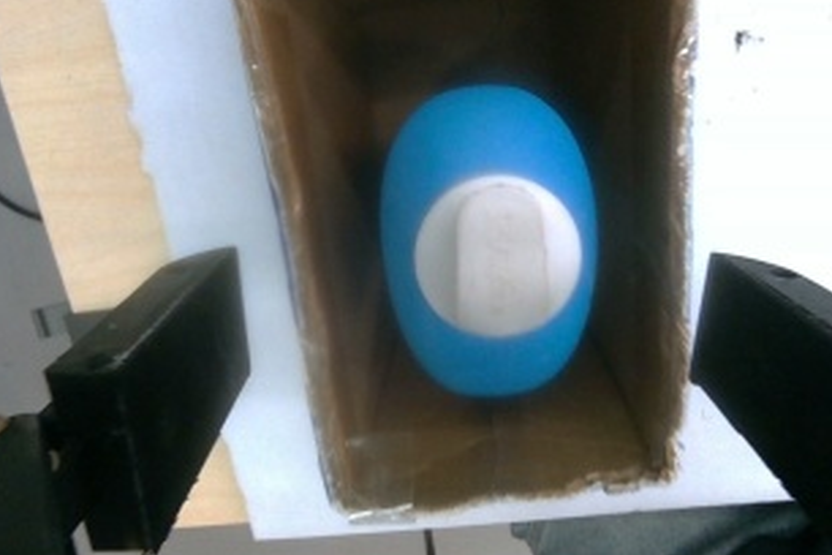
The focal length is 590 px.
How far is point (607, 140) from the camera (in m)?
0.180
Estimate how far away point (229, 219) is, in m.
0.324
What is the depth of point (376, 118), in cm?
29.5
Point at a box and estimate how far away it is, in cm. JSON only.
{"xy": [384, 20], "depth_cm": 28.4}
